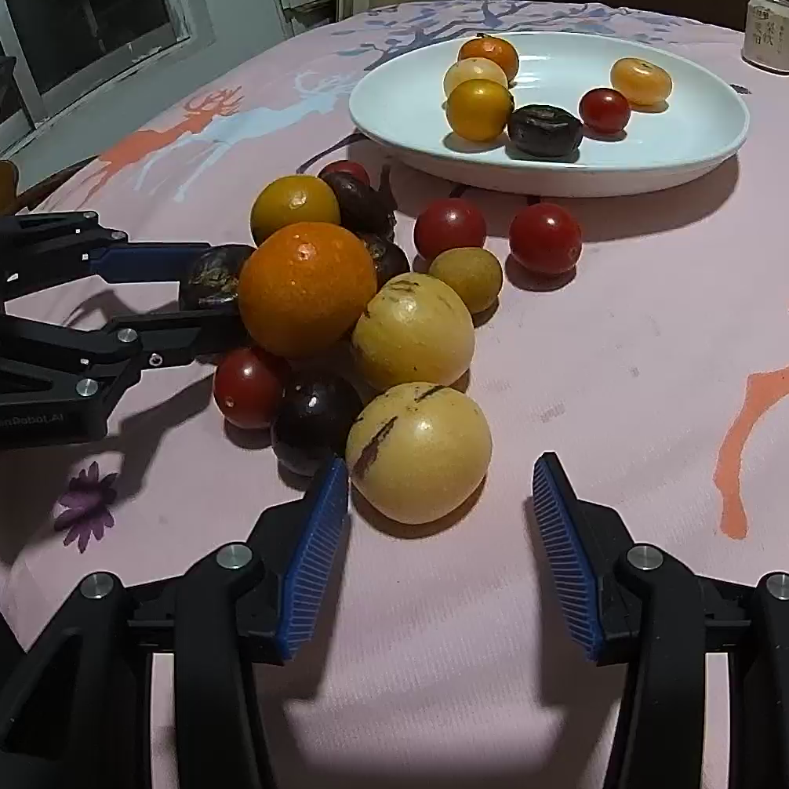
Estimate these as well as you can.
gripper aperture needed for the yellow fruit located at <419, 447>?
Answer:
Around 3.8 centimetres.
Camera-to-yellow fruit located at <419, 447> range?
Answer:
Around 11.9 centimetres.
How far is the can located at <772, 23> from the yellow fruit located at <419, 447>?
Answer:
Around 58.0 centimetres.
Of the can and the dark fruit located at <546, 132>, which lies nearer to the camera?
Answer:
The dark fruit.
